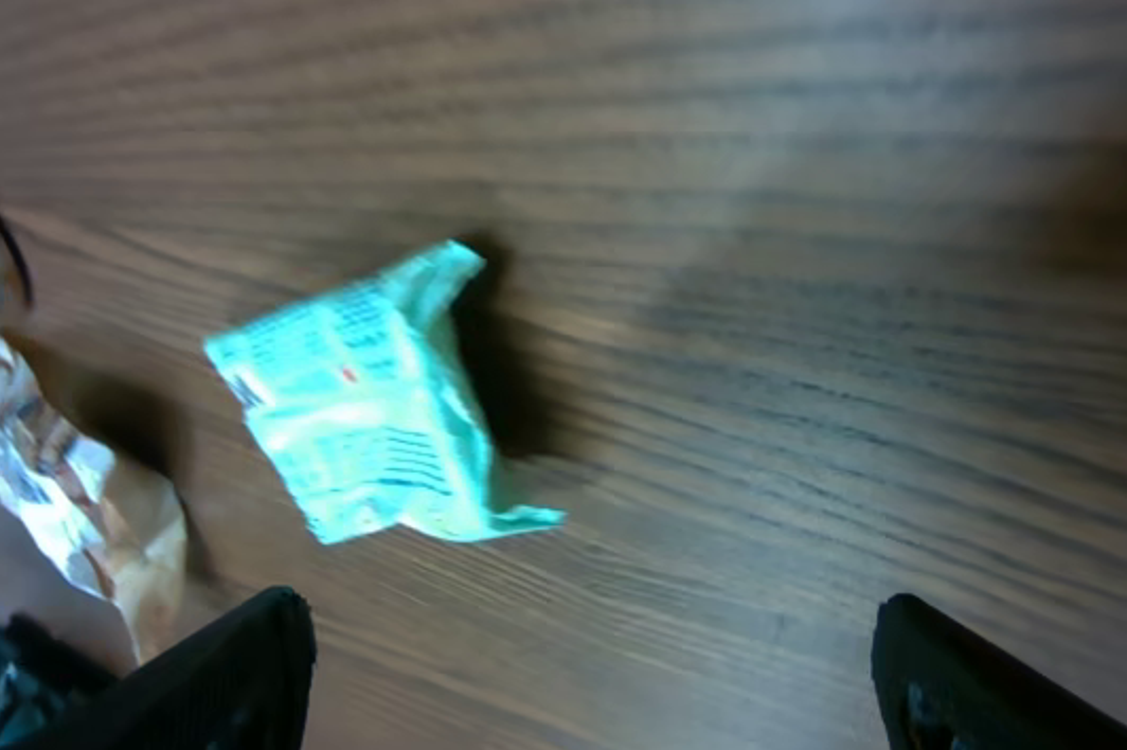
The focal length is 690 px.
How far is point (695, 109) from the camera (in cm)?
13.0
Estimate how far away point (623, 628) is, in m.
0.208
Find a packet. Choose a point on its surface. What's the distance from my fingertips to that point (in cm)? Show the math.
Where the fingertips would meet: at (606, 626), depth ≈ 9.5 cm
Packet: at (344, 376), depth ≈ 16.9 cm
Forward = object depth - fingertip depth = 16.9 - 9.5 = 7.4 cm
Right of the fingertips ≈ -6.5 cm
Down from the fingertips ≈ -3.4 cm
Straight-line distance = √(forward² + right² + down²) = √(7.4² + (-6.5)² + (-3.4)²) = 10.4 cm
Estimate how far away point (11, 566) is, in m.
0.526
